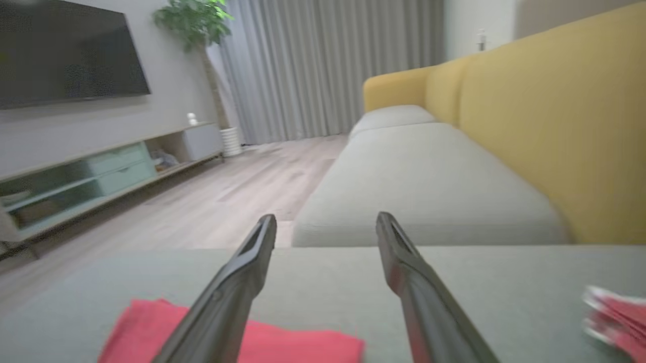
> Tell me how much more distant point x=256, y=205 is than point x=158, y=289. No need to be exact.
1.3 metres.
> In this picture, how far from the camera is point x=347, y=171? No need to be exact.
0.8 metres.
> In this picture, how far from the camera is point x=354, y=36? No need to be exact.
3.1 metres.
> How far does the camera sit from point x=90, y=197? No need to be exact.
1.8 metres.
